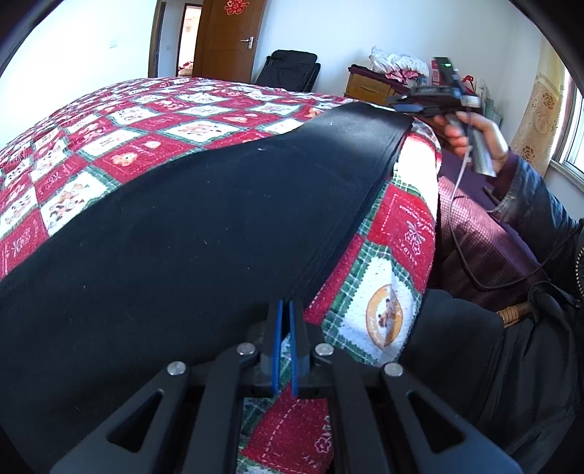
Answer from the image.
> Give me the depth of the spot at pixel (x=457, y=206).
246 mm.
> Please estimate how far the spot at pixel (x=259, y=132) lies from the spot at pixel (x=396, y=216).
200 mm.
> I want to know how far the spot at pixel (x=396, y=216) is from the camera.
199 mm.
> What's the camera's distance to the spot at pixel (x=380, y=214)?
196 mm.
> The spot at pixel (x=125, y=253) — depth?
107 mm.
